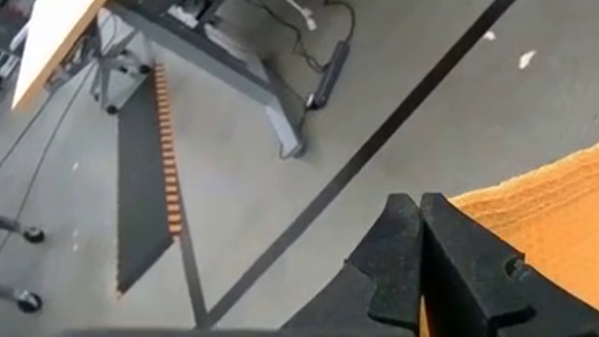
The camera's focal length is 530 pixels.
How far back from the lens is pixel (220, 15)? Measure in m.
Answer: ~3.05 meters
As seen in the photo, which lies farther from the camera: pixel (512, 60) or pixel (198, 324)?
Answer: pixel (198, 324)
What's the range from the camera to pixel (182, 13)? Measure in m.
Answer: ~2.69 meters
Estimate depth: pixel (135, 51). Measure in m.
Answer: ~3.76 meters
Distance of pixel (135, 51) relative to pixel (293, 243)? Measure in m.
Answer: ~2.42 meters
